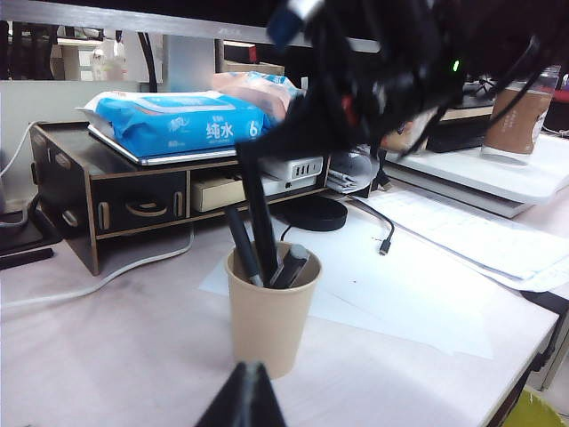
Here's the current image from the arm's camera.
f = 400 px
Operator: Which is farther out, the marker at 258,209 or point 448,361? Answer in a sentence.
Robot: In terms of distance to the camera, between the marker at 258,209 and point 448,361 the larger belongs to point 448,361.
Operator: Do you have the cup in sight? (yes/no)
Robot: yes
